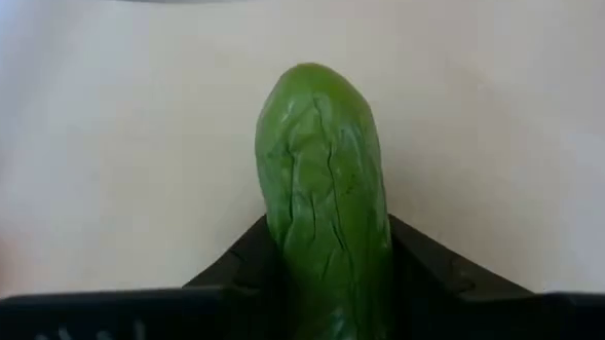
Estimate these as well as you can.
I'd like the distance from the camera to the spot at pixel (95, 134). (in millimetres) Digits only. 118
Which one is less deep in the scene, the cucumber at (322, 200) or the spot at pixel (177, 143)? cucumber at (322, 200)
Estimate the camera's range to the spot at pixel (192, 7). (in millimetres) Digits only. 123
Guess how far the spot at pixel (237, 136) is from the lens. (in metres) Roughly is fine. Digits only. 0.12
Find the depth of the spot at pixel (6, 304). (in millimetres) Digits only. 35
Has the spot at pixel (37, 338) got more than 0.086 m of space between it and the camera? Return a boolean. False
